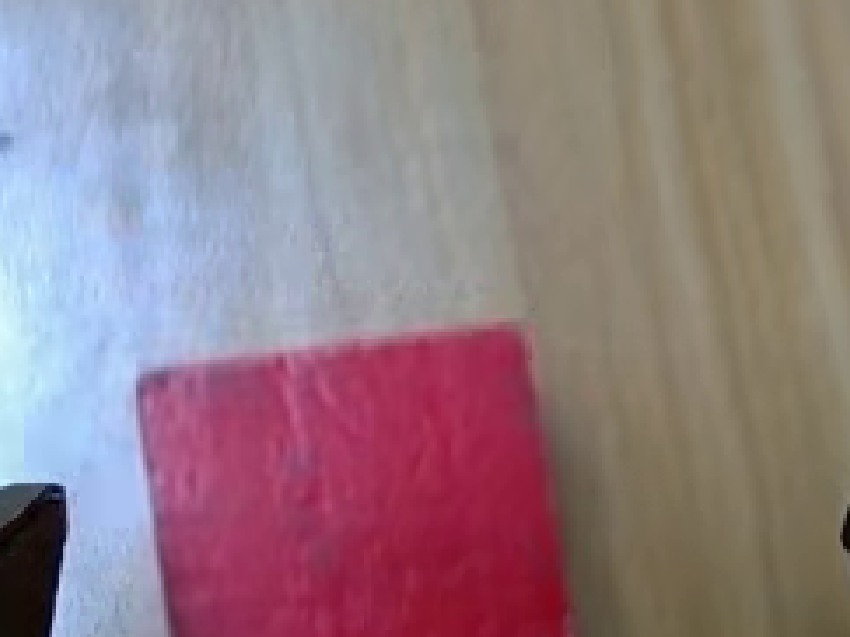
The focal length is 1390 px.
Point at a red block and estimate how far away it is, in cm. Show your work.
Location: (358, 544)
Edge pixels: (161, 571), (556, 519)
Size in the image = sqrt((556 - 161)**2 + (571 - 519)**2) = 398 px
Actual size ~ 4.0 cm
Depth = focal length * actual size / size in the image = 1390 * 4.0 / 398 = 14.0 cm
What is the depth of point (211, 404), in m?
0.138
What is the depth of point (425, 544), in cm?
13.7
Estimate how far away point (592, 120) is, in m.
0.178
